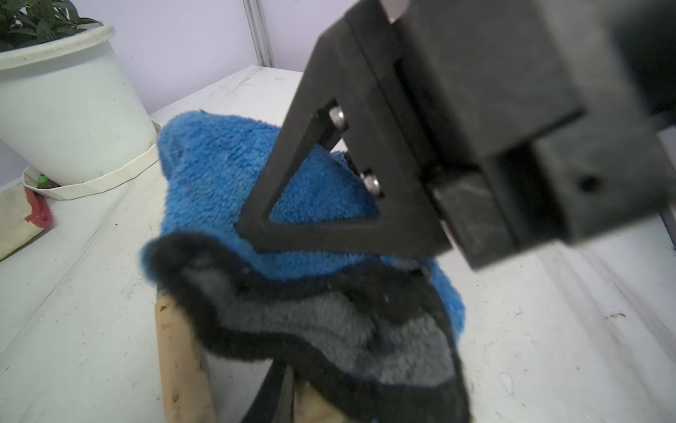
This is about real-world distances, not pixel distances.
- distance from pixel (x=342, y=66) to pixel (x=80, y=153): 357 millimetres.
- pixel (x=100, y=292) depth (from camera): 206 millimetres.
- measured depth of pixel (x=555, y=347): 155 millimetres.
- camera proximity pixel (x=54, y=71) vs pixel (x=511, y=359): Pixel (x=511, y=359).
- pixel (x=230, y=406)/pixel (x=80, y=153) closer to camera: Pixel (x=230, y=406).
- depth at pixel (x=342, y=66): 63 millimetres.
